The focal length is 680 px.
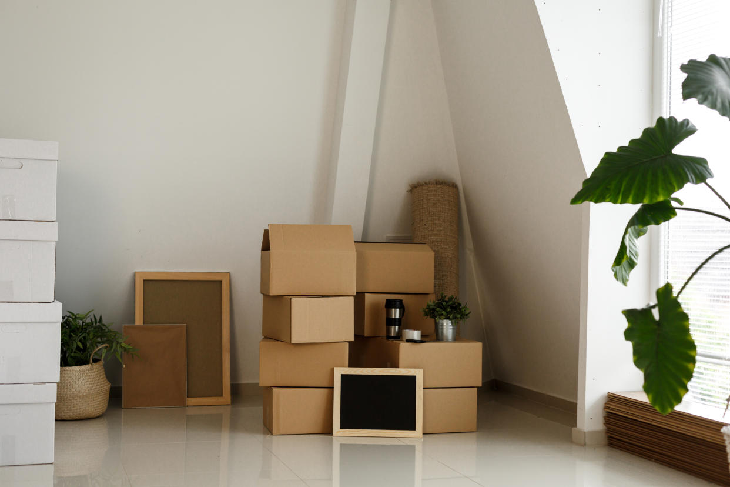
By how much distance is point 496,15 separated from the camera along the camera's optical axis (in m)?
3.29

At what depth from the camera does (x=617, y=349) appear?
320 cm

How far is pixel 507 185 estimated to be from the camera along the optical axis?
149 inches

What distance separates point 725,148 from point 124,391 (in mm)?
3353

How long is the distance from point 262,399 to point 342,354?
1.08 metres

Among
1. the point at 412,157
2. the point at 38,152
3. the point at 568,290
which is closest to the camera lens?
the point at 38,152

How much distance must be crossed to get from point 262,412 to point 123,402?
83cm

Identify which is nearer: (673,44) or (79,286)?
(673,44)

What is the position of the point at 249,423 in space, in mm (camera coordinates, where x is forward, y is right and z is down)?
(3611, -613, 953)

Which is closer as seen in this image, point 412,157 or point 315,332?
point 315,332

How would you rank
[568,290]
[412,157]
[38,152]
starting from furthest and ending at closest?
[412,157], [568,290], [38,152]

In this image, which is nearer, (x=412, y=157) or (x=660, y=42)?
(x=660, y=42)

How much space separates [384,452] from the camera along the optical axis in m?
3.04

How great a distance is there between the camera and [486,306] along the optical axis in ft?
14.9

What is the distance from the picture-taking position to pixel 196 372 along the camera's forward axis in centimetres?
415

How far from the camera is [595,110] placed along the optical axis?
3121 mm

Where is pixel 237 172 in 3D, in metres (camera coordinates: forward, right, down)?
(4.05, -0.76, -0.42)

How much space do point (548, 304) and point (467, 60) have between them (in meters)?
1.44

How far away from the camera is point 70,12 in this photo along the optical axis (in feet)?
11.6

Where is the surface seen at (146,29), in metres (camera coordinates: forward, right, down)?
(3.65, -1.18, -1.15)

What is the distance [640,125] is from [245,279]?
2.44 m

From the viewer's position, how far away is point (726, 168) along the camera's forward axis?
2816 mm

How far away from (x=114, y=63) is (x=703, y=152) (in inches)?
116
